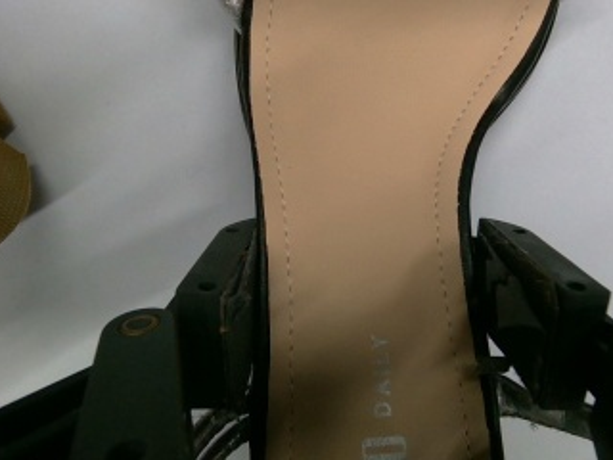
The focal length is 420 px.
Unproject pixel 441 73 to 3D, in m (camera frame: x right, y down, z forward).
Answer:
(0.031, -0.035, 0.092)

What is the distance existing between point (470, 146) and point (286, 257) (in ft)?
0.155

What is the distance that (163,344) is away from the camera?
0.064 m

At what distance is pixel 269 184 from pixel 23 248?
83mm

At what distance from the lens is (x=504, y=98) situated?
0.092 meters

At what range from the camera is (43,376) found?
128 mm

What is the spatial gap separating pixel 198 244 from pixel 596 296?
100 millimetres

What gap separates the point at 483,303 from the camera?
0.083 m

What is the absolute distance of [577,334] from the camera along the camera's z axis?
0.212 feet

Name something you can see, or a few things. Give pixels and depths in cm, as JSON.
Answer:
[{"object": "beige insole", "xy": [363, 192], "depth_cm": 8.9}]

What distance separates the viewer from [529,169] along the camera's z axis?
124 mm

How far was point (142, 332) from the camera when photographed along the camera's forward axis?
0.066m

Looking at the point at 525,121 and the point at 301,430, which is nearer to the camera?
the point at 301,430

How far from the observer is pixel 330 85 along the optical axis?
0.306ft

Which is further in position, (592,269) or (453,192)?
(592,269)

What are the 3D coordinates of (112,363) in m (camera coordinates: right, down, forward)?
(-0.027, 0.019, 0.061)

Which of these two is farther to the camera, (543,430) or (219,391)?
(543,430)

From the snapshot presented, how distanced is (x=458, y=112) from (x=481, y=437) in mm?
66
